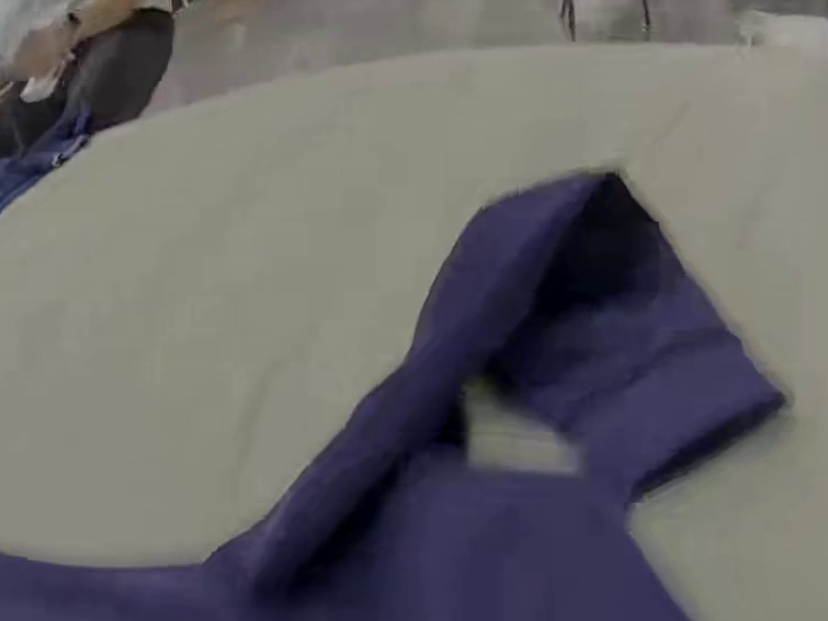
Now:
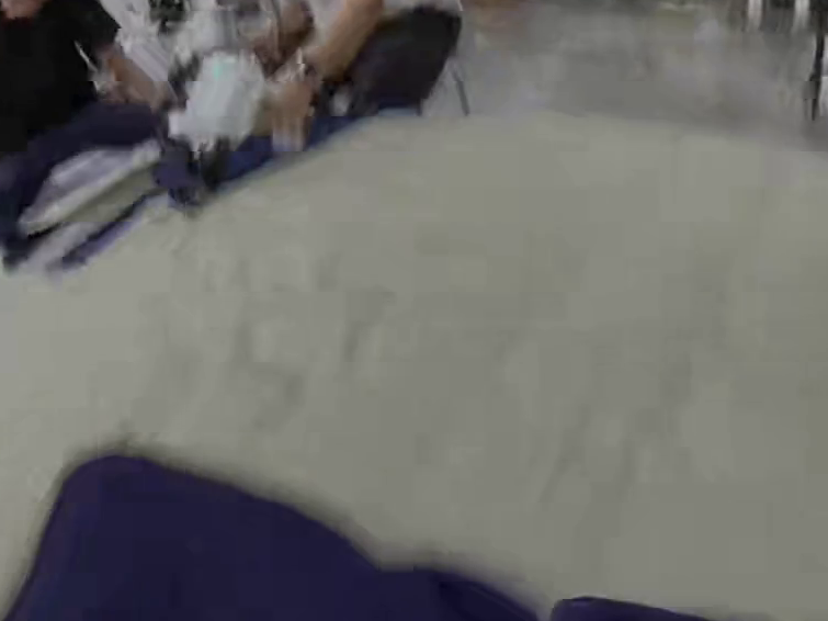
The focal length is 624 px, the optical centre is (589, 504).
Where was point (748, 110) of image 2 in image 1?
[509, 39]
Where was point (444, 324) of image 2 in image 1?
[83, 344]
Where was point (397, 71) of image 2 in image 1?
[113, 84]
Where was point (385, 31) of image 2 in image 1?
[91, 44]
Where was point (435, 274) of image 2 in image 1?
[87, 292]
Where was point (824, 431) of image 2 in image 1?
hidden
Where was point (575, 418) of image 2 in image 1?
[185, 409]
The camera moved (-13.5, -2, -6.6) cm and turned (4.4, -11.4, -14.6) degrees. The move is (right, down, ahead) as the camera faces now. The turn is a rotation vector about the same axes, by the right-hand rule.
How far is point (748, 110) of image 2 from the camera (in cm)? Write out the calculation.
Same point in image 1: (509, 39)
Lens distortion: too large to triangulate
Estimated depth ≈ 245.3 cm
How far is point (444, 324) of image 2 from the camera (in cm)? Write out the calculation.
Same point in image 1: (83, 344)
Lens distortion: too large to triangulate
Estimated depth ≈ 48.3 cm
